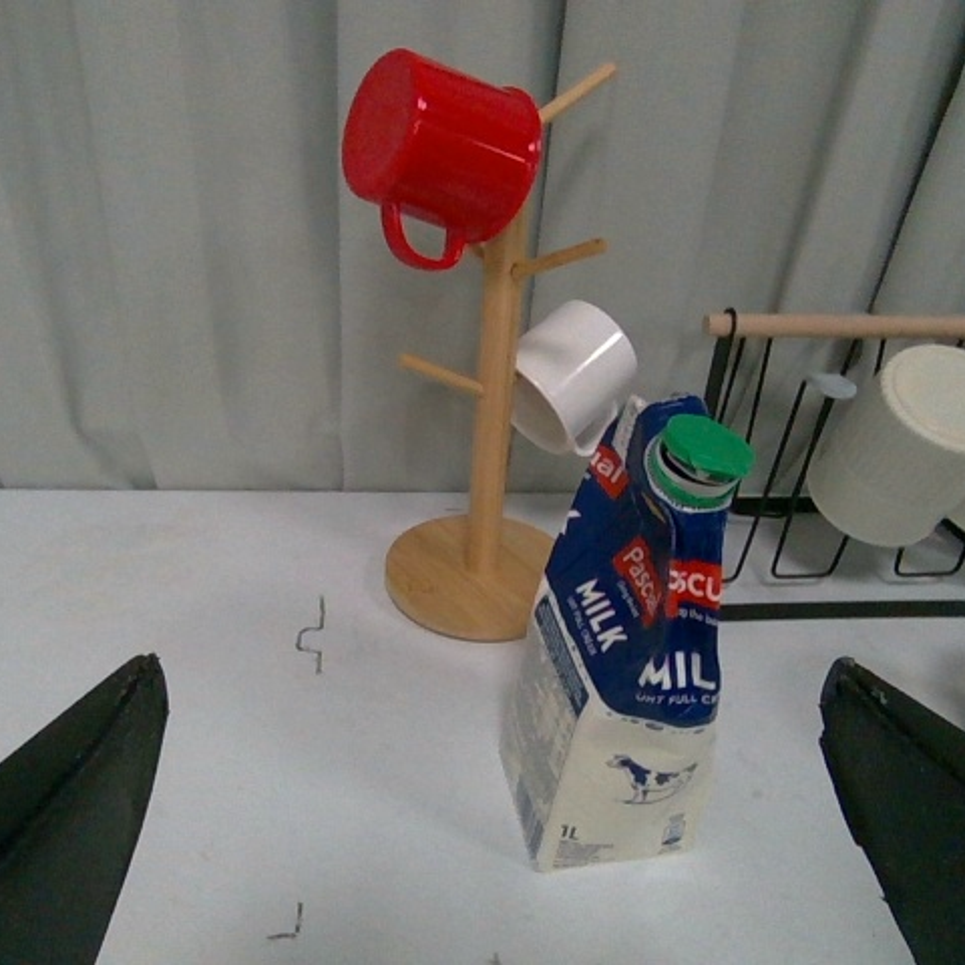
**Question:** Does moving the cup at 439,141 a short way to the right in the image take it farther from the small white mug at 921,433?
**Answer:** no

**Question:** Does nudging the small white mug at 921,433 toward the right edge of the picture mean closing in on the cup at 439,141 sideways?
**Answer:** no

